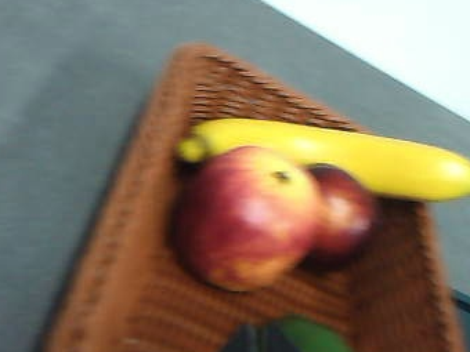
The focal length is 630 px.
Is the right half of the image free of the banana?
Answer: No.
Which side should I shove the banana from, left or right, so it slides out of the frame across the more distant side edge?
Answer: Right.
